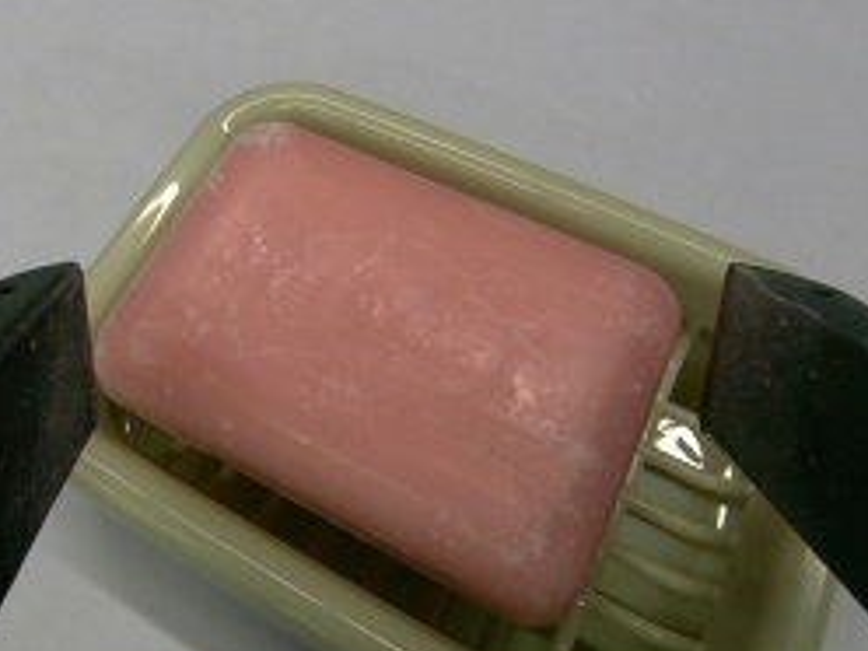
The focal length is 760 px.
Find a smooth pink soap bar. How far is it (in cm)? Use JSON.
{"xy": [383, 341], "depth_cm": 10.8}
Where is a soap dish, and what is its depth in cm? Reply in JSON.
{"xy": [698, 614], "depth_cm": 11.1}
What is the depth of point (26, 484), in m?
0.08
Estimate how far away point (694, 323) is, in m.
0.13
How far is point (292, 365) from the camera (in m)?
0.11
